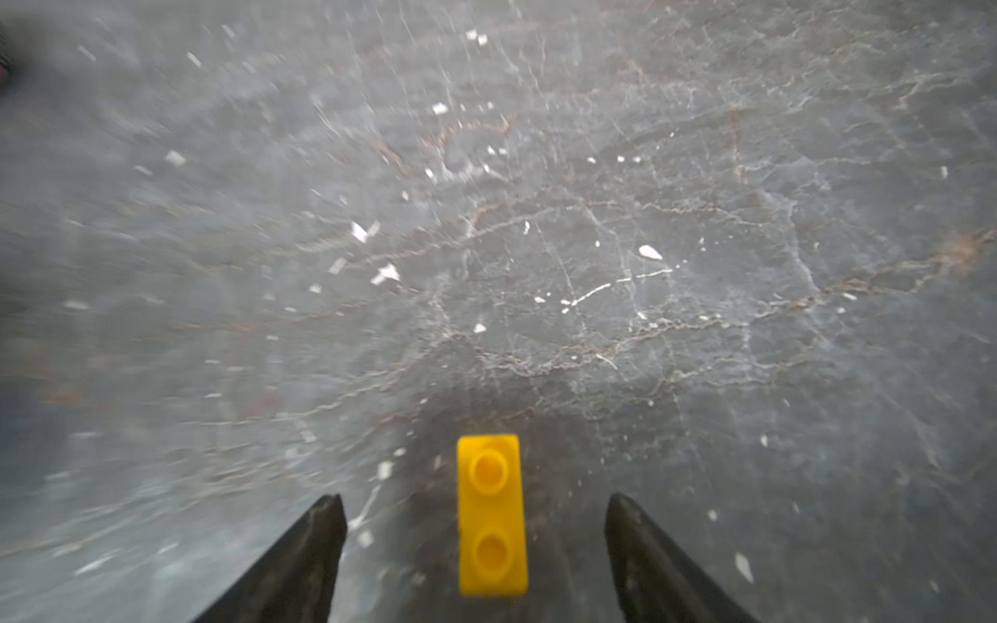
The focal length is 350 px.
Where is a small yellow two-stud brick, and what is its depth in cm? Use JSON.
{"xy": [492, 516], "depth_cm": 8.4}
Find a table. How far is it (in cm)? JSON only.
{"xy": [593, 242], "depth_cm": 15.0}
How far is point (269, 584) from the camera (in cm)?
6.6
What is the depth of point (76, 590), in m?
0.117
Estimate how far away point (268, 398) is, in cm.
13.5
